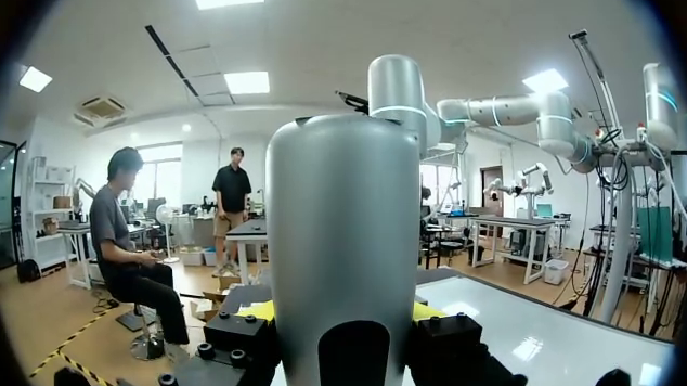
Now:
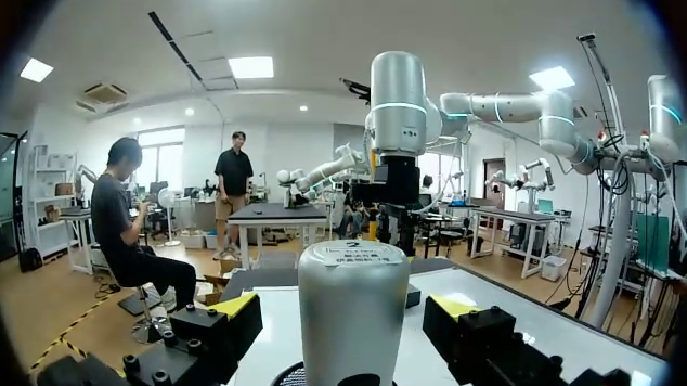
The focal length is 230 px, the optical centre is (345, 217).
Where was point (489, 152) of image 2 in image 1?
[485, 160]
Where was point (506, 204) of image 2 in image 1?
[505, 211]
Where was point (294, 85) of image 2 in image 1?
[290, 100]
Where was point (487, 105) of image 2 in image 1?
[484, 110]
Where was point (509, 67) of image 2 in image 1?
[503, 73]
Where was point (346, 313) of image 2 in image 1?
moved
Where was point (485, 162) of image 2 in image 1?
[483, 170]
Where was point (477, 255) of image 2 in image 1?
[478, 264]
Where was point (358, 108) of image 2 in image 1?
[354, 120]
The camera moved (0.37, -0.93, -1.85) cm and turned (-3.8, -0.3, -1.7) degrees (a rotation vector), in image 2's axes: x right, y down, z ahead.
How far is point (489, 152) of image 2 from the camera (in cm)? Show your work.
In image 1: (485, 160)
Lens distortion: too large to triangulate
Depth ≈ 523.1 cm
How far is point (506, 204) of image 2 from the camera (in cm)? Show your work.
In image 1: (505, 211)
Lens distortion: too large to triangulate
Depth ≈ 516.6 cm
